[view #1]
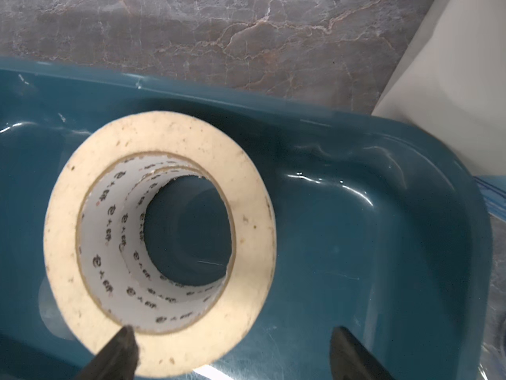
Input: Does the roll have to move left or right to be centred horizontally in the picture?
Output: Right.
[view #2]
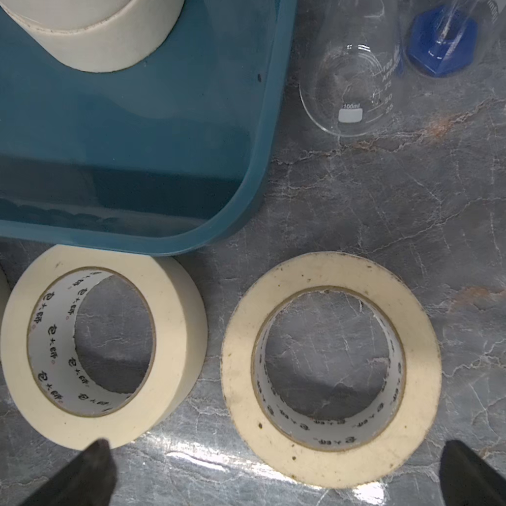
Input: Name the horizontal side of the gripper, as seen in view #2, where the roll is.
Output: Right.
